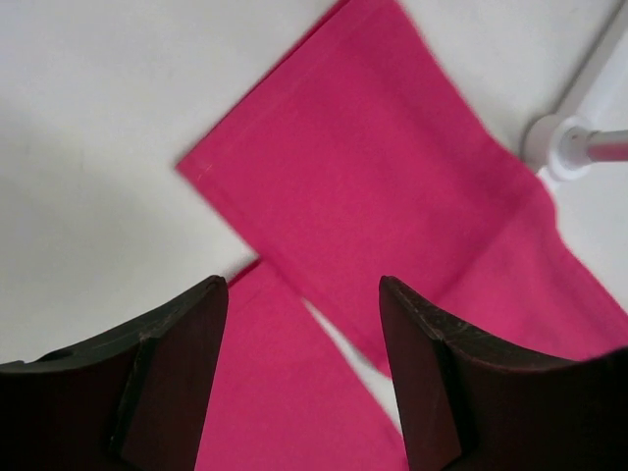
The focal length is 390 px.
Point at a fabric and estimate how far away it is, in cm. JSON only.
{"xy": [354, 169], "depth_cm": 29.7}
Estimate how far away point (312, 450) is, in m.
0.32
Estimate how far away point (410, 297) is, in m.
0.12
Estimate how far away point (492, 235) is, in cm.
32.2
